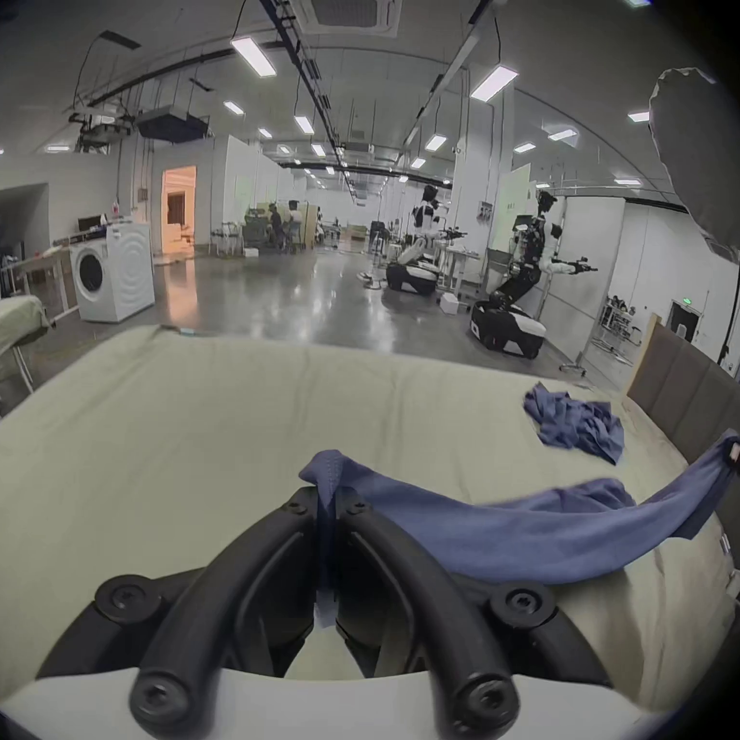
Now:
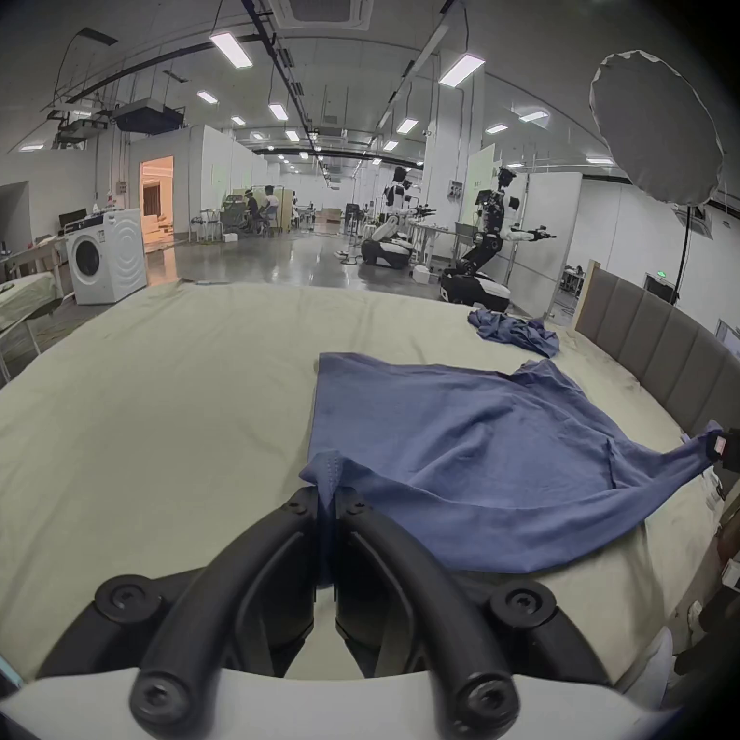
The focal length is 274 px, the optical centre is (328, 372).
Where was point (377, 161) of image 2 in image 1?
[404, 179]
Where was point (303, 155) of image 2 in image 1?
[330, 170]
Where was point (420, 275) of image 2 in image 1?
[449, 305]
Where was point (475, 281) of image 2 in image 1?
[510, 317]
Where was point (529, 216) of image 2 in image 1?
[565, 243]
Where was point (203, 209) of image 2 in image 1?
[225, 222]
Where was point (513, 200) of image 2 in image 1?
[555, 228]
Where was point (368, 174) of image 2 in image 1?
[394, 191]
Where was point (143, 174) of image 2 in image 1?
[166, 182]
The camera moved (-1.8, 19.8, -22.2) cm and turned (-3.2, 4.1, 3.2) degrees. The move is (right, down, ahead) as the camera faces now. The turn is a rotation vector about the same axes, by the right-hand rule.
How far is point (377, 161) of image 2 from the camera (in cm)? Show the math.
In image 1: (404, 179)
Lens distortion: too large to triangulate
Estimated depth: about 543.3 cm
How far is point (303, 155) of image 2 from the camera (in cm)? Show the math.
In image 1: (330, 170)
Lens distortion: too large to triangulate
Estimated depth: about 551.3 cm
